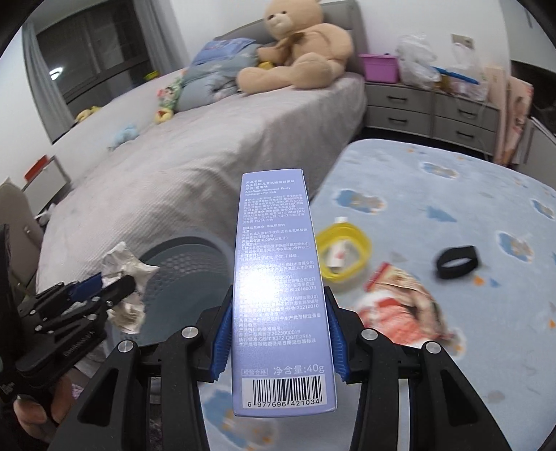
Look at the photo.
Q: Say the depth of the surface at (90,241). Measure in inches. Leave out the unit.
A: 14
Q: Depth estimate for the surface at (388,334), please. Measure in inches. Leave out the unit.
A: 6
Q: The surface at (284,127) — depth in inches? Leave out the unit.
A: 26
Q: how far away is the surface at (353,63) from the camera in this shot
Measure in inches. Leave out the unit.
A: 45
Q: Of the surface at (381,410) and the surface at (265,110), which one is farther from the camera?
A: surface at (265,110)
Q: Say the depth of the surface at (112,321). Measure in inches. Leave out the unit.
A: 6
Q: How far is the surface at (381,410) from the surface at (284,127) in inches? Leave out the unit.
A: 29
